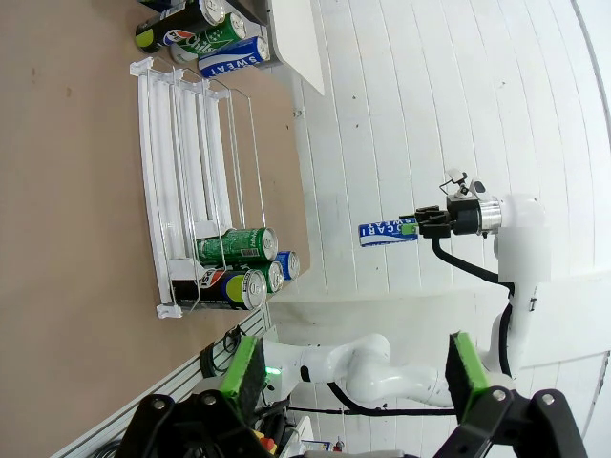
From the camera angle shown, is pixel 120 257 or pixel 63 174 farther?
pixel 120 257

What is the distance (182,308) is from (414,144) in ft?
5.39

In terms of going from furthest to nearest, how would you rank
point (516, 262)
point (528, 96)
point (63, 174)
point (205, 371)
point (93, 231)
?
point (528, 96) → point (205, 371) → point (516, 262) → point (93, 231) → point (63, 174)

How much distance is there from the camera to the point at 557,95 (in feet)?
4.87

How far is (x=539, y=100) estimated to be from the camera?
1526 millimetres

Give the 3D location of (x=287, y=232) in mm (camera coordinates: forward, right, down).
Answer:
(956, -47, -3)

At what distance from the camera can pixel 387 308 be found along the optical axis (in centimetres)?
195.7

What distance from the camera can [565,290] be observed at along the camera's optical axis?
1565mm

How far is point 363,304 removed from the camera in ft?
6.60

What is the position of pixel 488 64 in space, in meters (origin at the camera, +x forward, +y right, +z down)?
(1.589, 1.028, -0.949)

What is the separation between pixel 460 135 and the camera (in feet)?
5.58

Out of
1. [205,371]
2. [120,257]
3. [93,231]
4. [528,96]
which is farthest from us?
[528,96]

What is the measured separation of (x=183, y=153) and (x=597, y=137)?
6.988ft

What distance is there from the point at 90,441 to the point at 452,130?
77.00 inches

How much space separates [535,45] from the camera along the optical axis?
147.6 centimetres

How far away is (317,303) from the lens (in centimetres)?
211.4

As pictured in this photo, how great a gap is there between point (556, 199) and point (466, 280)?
2.295 ft

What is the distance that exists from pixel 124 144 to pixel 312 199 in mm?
1641

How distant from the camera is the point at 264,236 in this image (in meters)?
0.50

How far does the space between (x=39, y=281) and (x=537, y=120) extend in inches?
83.63

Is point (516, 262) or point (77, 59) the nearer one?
point (77, 59)

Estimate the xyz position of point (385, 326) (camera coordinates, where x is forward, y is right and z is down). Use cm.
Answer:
(197.5, 47.8, 55.5)

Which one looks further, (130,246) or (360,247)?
(360,247)
